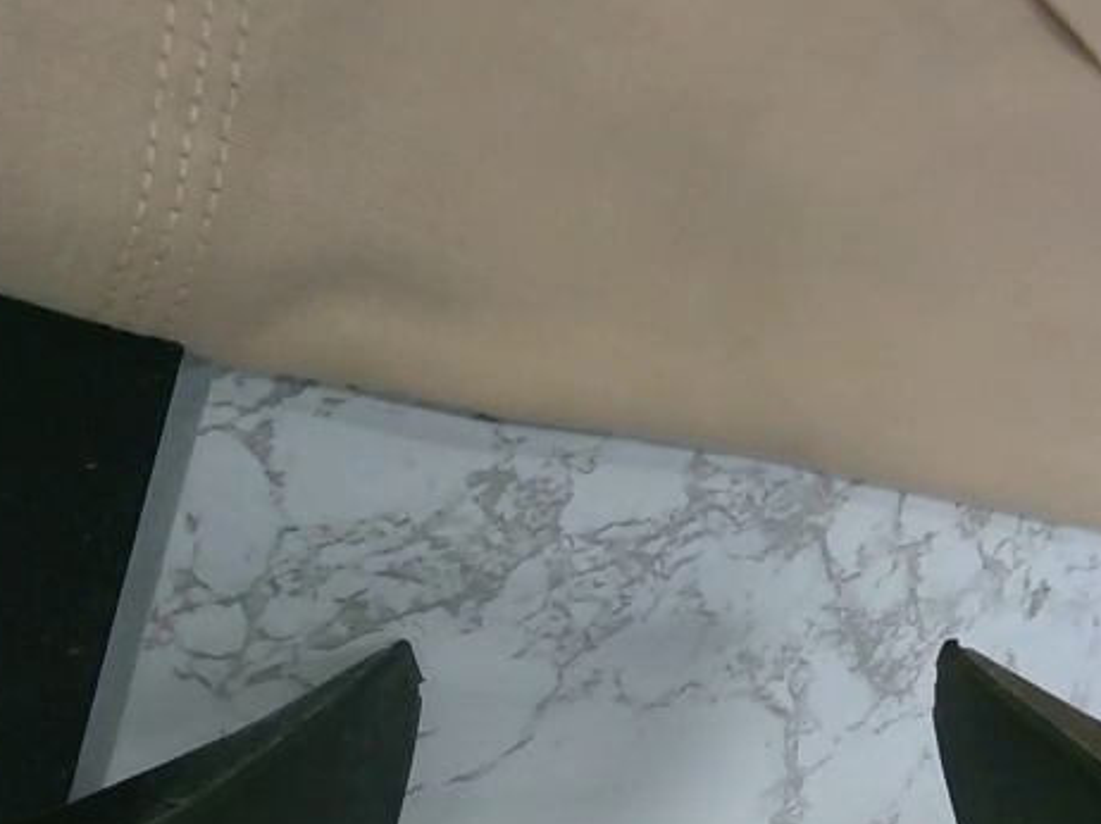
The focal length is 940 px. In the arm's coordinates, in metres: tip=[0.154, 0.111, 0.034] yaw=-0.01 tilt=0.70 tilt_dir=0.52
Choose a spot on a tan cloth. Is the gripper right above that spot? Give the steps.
Tan cloth: at (844, 227)
Going straight down, the gripper lands at: (577, 601)
Error right in the picture ≈ 0.058 m
Error up in the picture ≈ 0.060 m
Picture right, in the arm's axes = (cos(yaw), sin(yaw)) = (cos(-0.01), sin(-0.01)) = (1.000, -0.010)
Picture up, in the arm's axes = (-sin(yaw), cos(yaw)) = (0.010, 1.000)
Move = error right × picture right + error up × picture up = 0.058 × (1.000, -0.010) + 0.060 × (0.010, 1.000) = (0.059, 0.059) m
Goal = tip + move = (0.154, 0.111) + (0.059, 0.059) = (0.213, 0.170) m
Distance to move = √(0.059² + 0.059²) = 0.083 m
Lined up (within 0.02 m)? 0.083 ≥ 0.02, so no
